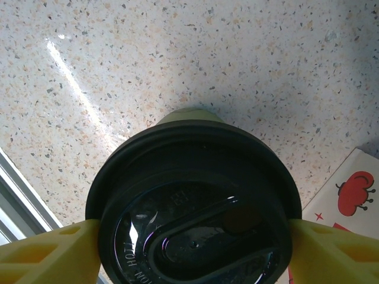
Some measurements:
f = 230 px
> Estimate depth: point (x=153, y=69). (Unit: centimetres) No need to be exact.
18 cm
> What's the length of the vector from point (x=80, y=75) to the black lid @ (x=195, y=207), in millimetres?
152 mm
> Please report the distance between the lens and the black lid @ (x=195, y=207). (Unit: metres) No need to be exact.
0.08 m
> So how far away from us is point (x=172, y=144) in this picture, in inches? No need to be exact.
3 in
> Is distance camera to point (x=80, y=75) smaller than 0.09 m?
no
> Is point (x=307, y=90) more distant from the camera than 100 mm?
yes
